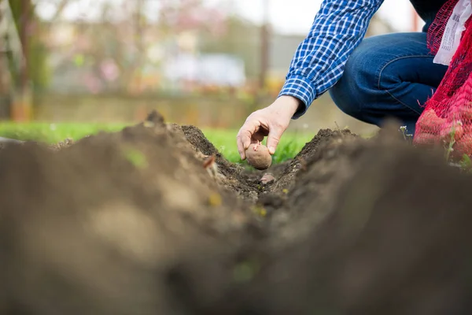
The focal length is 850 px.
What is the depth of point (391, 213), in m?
1.014
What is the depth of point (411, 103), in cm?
188.7
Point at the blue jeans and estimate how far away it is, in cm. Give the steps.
Position in the image: (388, 79)
Endpoints: (337, 106), (432, 56)
Size in the image = sqrt((432 - 337)**2 + (106 - 56)**2) = 107 px
Actual size ~ 23.6 cm
Depth = focal length * actual size / size in the image = 850 * 23.6 / 107 = 187.5 cm
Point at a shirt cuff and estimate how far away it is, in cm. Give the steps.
Position in the image: (299, 92)
Endpoints: (293, 75), (306, 111)
Size in the image = sqrt((306 - 293)**2 + (111 - 75)**2) = 38 px
Actual size ~ 7.1 cm
Depth = focal length * actual size / size in the image = 850 * 7.1 / 38 = 158.8 cm
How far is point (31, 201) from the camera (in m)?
1.000
